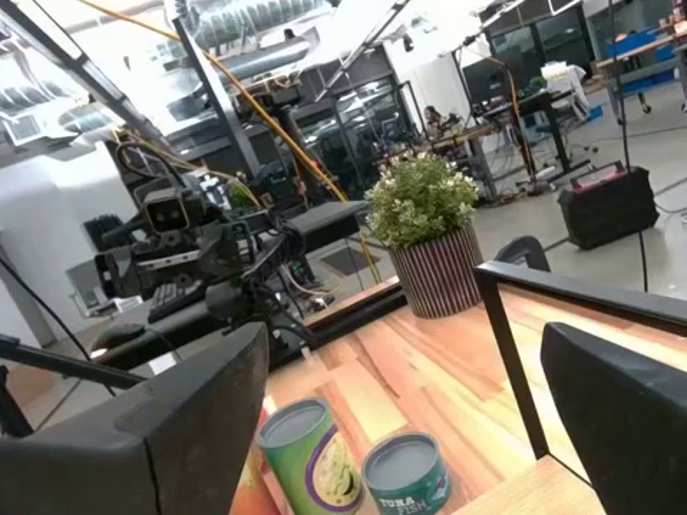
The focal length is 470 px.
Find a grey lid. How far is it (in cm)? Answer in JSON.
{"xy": [402, 459], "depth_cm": 37.3}
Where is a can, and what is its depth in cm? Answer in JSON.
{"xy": [303, 443], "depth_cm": 35.5}
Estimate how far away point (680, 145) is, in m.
4.26
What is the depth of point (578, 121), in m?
4.90
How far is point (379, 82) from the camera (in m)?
4.68
